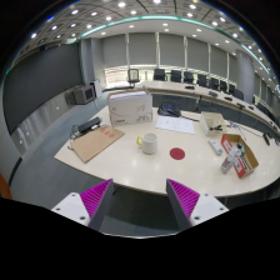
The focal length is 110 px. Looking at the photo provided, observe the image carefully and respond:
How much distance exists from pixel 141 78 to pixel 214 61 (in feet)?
13.426

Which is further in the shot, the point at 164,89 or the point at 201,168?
the point at 164,89

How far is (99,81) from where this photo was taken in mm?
3704

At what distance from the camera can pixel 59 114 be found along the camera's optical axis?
2919 millimetres

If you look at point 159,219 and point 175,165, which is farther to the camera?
point 159,219

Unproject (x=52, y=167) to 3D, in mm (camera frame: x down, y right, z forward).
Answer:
(484, -1541, 1398)

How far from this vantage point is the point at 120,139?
712mm

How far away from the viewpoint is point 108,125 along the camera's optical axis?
2.754ft

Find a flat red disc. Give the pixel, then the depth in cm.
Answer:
(178, 154), 58.7 cm

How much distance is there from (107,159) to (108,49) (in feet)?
18.499

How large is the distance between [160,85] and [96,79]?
11.090 feet

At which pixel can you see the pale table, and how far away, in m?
[125,169], 0.526 m

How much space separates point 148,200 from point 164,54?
17.942ft

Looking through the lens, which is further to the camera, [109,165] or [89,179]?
[89,179]

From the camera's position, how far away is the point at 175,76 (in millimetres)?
4139

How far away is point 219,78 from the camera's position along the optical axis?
3.921 metres

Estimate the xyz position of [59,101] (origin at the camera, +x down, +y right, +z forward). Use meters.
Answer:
(-1.291, -2.799, 2.792)

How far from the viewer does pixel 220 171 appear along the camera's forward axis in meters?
0.459

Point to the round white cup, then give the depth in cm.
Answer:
(150, 144), 55.5 cm

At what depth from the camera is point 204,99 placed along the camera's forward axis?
1.701 m
